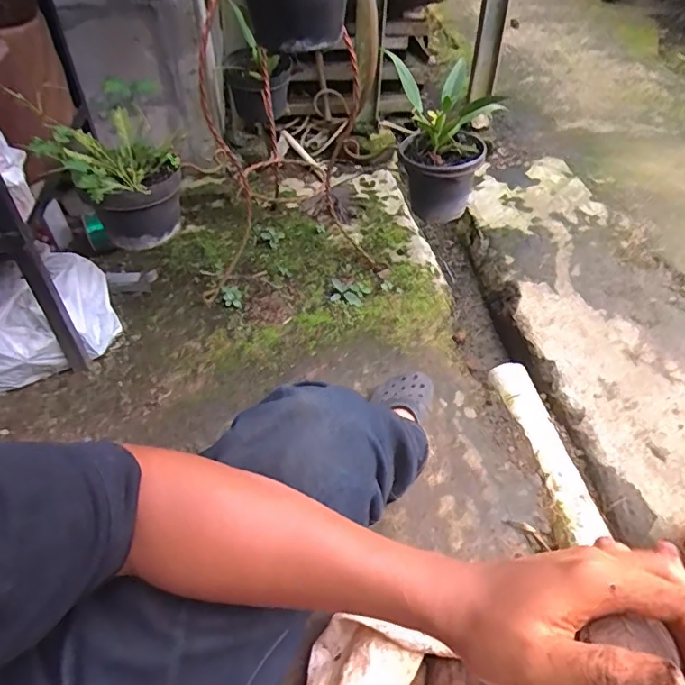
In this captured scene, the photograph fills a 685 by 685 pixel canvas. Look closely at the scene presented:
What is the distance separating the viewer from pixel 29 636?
0.287 m

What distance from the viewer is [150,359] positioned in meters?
1.112

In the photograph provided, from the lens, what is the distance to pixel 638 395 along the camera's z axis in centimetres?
103.1

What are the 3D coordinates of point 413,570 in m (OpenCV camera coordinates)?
(0.044, 0.141, 0.327)

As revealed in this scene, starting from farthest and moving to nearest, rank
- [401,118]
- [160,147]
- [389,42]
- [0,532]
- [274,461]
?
[401,118] → [389,42] → [160,147] → [274,461] → [0,532]

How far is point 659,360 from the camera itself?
1.088m

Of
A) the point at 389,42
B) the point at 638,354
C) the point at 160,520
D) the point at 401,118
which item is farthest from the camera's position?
the point at 401,118

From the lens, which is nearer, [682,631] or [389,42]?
[682,631]

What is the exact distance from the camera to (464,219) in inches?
59.93

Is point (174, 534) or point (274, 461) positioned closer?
point (174, 534)

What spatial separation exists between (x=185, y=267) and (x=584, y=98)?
1.692 m

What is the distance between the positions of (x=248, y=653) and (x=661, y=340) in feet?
3.532

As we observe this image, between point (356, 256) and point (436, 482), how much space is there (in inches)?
25.90

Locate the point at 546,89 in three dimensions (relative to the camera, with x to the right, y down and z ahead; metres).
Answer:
(0.818, -1.013, 2.122)

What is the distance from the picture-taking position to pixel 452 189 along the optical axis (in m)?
1.065

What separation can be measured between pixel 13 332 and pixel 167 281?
0.388 m

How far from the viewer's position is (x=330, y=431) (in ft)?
1.406

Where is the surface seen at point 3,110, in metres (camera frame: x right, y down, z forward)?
(-0.566, -0.387, 0.883)

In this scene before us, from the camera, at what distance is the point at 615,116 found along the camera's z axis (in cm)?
196.0

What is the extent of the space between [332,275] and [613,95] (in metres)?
1.566

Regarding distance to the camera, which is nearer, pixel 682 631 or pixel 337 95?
pixel 682 631

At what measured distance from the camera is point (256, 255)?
1.387m

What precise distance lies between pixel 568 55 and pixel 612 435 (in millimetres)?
2092
